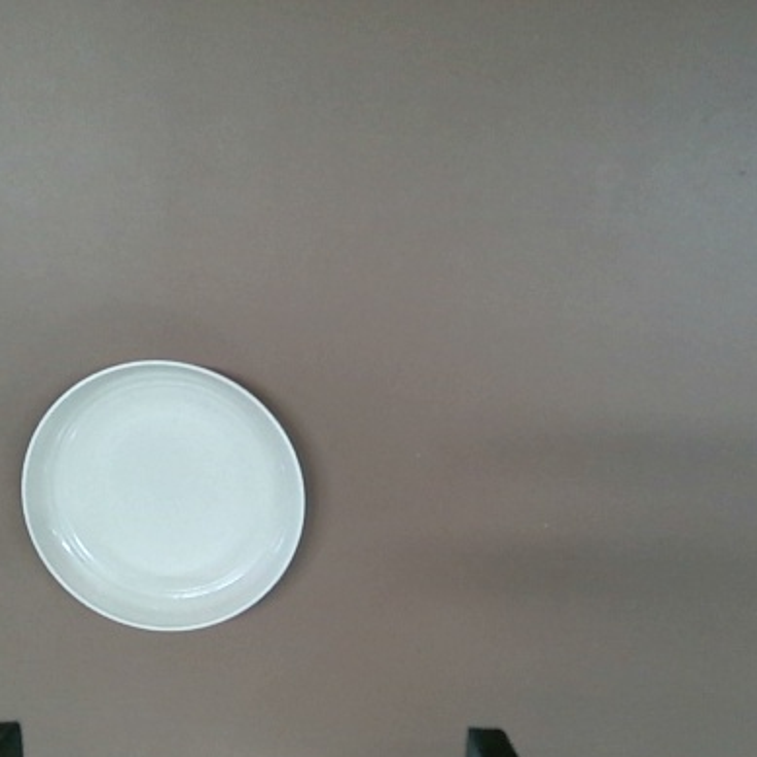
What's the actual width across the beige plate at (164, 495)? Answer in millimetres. About 200 mm.
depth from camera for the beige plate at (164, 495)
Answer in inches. About 21.6 in.
